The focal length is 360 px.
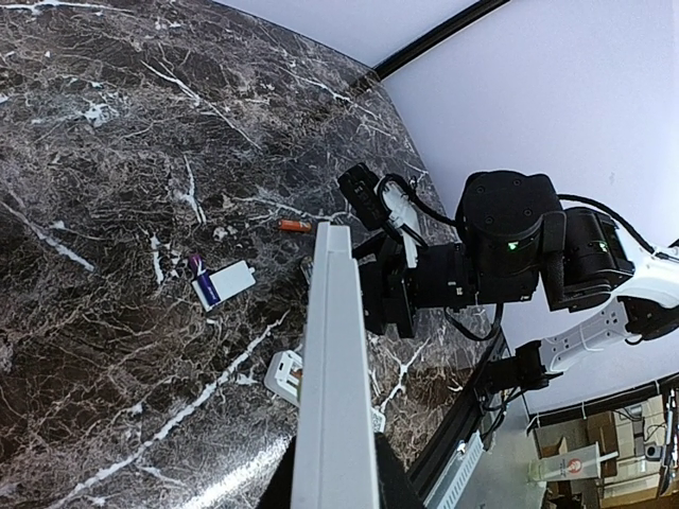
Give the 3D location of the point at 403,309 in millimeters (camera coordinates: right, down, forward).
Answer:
(60, 44, 293)

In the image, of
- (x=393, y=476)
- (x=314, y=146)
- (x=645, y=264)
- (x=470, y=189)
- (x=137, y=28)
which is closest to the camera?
(x=393, y=476)

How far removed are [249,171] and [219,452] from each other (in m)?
0.27

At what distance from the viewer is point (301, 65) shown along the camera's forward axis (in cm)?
55.2

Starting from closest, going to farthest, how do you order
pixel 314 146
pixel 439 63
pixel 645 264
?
pixel 645 264
pixel 314 146
pixel 439 63

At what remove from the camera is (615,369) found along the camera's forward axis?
2.170 feet

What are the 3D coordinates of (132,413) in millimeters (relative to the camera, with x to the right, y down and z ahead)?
(-133, 105, 204)

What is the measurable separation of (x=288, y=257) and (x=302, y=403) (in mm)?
305

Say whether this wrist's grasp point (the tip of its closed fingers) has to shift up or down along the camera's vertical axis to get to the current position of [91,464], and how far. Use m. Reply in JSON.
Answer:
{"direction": "down", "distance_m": 0.078}

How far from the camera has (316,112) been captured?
52.6 cm

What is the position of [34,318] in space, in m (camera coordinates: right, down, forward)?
(-0.188, 0.040, 0.176)

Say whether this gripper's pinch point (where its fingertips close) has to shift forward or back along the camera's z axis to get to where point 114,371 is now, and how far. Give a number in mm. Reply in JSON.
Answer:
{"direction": "forward", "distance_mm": 114}

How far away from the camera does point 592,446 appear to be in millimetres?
623

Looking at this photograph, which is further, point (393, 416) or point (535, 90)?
point (535, 90)

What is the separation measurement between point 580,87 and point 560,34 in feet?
0.46

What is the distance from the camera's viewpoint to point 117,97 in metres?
0.27

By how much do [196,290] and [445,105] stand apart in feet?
2.58

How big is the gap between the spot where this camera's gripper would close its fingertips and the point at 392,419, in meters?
0.34

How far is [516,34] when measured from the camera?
683 mm

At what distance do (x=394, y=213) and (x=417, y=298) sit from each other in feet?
0.25

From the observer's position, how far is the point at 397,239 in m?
0.32

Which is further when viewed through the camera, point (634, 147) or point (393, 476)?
point (634, 147)

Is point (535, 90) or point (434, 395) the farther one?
point (535, 90)

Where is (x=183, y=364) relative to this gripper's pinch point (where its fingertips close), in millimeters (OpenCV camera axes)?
(-112, 26, 155)

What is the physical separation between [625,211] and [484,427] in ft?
1.82

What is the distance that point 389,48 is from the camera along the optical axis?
0.81 metres

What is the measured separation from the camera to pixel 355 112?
0.64 metres
